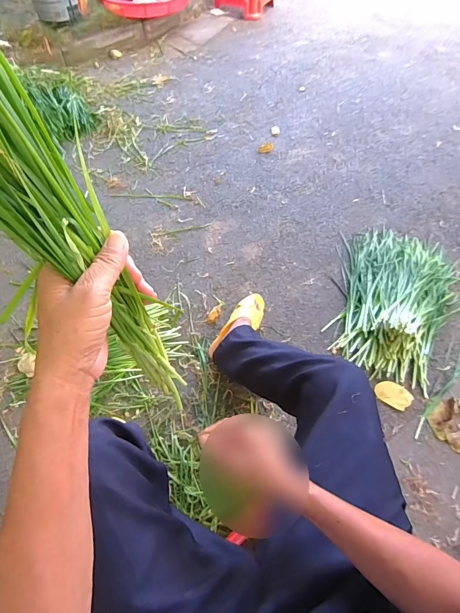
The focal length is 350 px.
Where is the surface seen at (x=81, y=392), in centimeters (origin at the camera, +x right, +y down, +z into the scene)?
(-10.9, 6.3, 25.1)

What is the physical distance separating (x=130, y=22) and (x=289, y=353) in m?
2.001

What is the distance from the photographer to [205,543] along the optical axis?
1.568ft

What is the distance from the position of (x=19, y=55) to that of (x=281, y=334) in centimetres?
178.9

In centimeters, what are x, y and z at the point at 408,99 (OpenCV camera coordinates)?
(78.1, -91.2, 159.3)

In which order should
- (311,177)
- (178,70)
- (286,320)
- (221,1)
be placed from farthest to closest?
(221,1)
(178,70)
(311,177)
(286,320)

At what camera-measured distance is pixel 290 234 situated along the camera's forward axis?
1213 mm

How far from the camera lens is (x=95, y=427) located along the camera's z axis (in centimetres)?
44.4

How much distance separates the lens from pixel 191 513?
76.4 cm

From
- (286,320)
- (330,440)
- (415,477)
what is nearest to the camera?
(330,440)

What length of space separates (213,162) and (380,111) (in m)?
0.798

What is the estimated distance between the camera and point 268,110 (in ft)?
5.152

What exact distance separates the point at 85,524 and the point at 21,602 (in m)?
0.054

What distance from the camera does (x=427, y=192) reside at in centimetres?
130.8

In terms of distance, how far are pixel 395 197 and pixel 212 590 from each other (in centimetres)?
132.1

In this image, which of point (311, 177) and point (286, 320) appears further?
point (311, 177)

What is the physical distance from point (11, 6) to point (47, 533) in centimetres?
265.1

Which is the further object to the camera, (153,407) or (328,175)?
(328,175)

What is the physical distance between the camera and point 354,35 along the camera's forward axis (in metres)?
1.902

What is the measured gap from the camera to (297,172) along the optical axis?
137.6 cm

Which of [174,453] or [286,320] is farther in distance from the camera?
[286,320]

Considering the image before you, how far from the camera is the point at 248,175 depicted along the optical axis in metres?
1.355

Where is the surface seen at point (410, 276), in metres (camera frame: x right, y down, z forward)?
(0.509, -0.084, 1.015)
